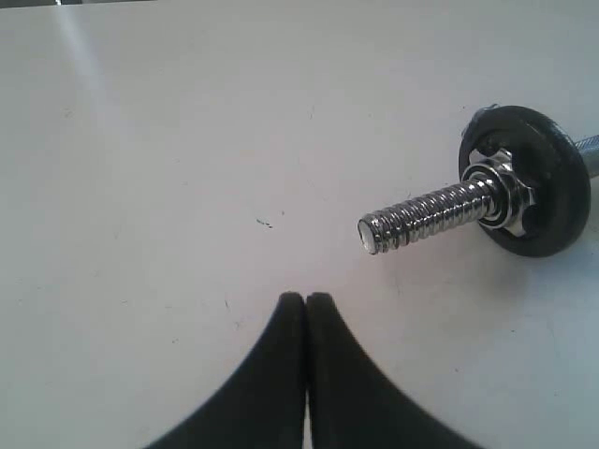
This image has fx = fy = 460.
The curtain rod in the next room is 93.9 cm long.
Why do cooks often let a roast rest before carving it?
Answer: Resting helps the meat hold on to its juices when it is cut.
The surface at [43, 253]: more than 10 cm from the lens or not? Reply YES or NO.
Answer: YES
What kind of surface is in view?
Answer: A plain, pale flat surface
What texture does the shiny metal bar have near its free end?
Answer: Spiral screw ridges
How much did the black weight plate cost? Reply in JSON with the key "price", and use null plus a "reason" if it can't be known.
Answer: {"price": null, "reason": "The photo doesn't show what the plate cost."}
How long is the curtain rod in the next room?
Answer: 93.9 cm
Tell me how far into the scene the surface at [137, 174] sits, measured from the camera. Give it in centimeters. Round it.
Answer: Estimated at 38 cm.
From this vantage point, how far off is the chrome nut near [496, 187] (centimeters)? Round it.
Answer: Roughly 27 cm.
